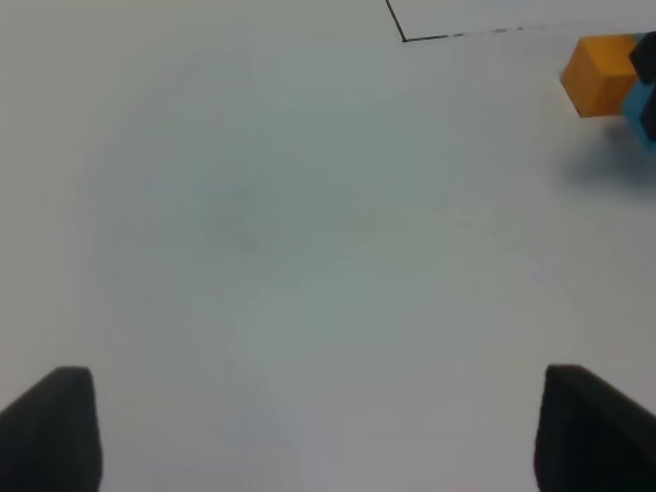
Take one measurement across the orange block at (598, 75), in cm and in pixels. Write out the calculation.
Real span ~ 5.4 cm
Endpoints: (598, 37), (600, 116)
Apparent span = sqrt((600 - 598)**2 + (116 - 37)**2) = 79 px
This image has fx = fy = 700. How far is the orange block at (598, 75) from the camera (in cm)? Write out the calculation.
Depth = focal length * real span / apparent span = 700 * 5.4 / 79 = 47.8 cm
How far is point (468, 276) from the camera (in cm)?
41.1
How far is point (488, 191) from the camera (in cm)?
45.1
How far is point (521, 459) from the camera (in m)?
0.35
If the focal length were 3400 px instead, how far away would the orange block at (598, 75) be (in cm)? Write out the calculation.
Depth = focal length * real span / apparent span = 3400 * 5.4 / 79 = 232.4 cm
